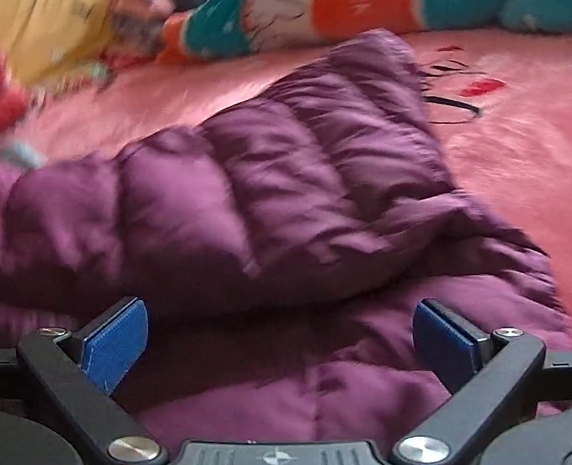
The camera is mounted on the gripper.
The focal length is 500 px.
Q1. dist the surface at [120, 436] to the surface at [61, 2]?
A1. It's about 1.870 m.

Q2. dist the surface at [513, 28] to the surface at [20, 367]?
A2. It's about 0.716 m.

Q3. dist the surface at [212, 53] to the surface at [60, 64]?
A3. It's about 0.834 m.

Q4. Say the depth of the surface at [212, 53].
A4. Roughly 1.048 m.

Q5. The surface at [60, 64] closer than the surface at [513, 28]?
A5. no

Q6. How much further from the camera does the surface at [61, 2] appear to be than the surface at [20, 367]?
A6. I'd say 1.447 m.

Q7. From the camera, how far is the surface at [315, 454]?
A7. 0.061 m or so.

